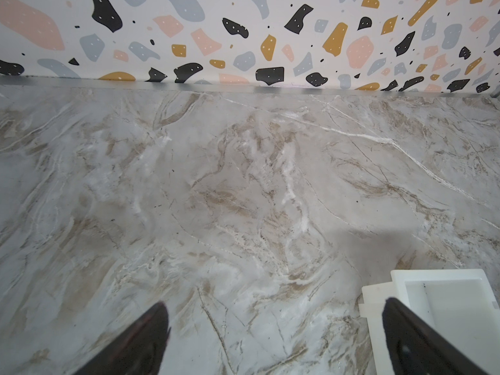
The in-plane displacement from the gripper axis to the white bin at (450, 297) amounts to 9 in to the right and 6 in down.
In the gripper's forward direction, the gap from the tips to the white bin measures 5 in.
